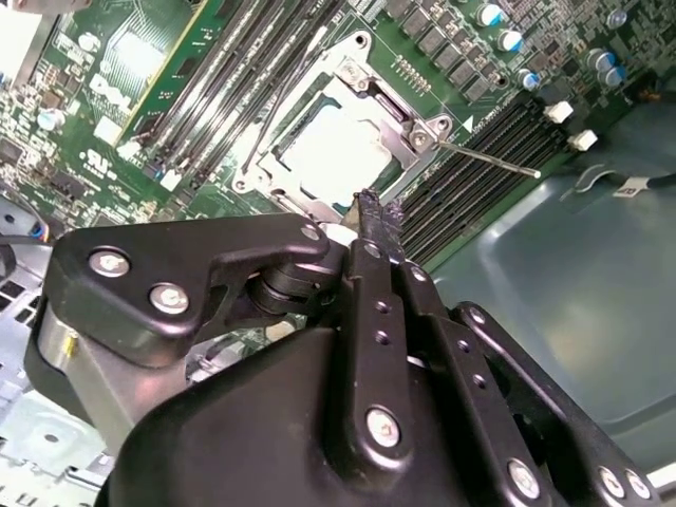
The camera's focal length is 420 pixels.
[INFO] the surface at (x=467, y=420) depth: 7.2 cm.
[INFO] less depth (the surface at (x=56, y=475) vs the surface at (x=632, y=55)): The surface at (x=632, y=55).
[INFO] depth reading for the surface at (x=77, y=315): 6.8 cm.
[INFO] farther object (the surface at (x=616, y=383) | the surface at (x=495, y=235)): The surface at (x=495, y=235).
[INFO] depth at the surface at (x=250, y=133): 20.9 cm.
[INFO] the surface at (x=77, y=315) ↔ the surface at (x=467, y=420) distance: 6.8 cm.
